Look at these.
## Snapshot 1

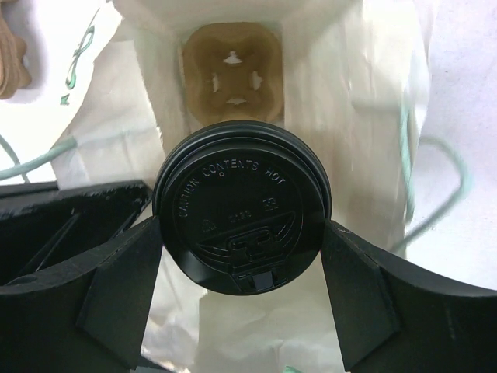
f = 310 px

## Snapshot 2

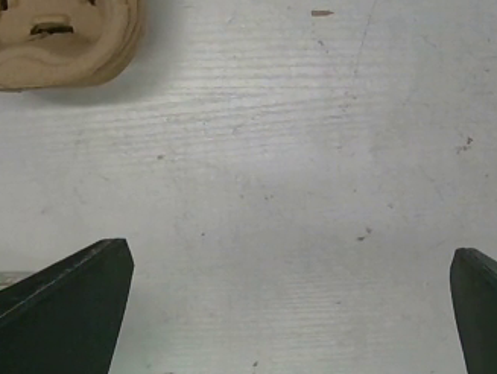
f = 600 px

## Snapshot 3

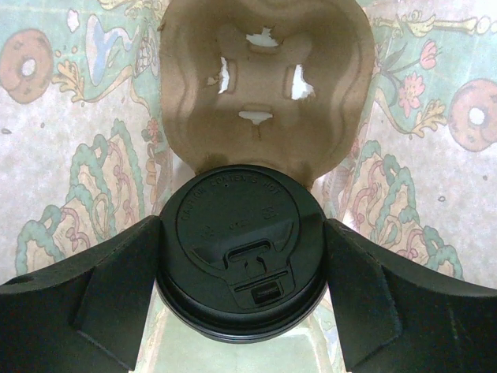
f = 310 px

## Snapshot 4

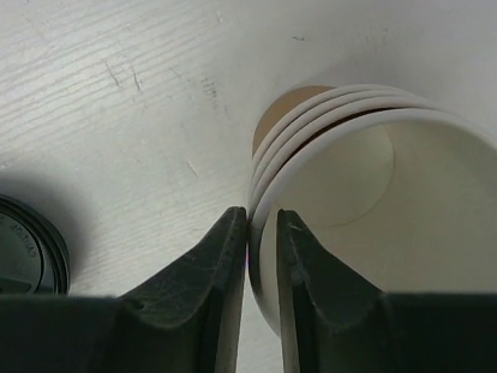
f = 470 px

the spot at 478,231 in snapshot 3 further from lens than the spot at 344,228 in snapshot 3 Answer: nope
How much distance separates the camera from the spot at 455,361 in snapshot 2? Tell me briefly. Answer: Roughly 13.8 inches from the viewpoint.
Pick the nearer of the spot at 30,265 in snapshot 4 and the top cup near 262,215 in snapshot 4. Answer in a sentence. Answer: The top cup near 262,215 in snapshot 4 is closer.
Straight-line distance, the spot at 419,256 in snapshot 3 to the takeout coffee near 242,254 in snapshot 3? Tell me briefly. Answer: ~2.8 inches
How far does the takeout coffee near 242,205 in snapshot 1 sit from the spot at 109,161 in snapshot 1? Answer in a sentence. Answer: I'd say 2.5 inches.
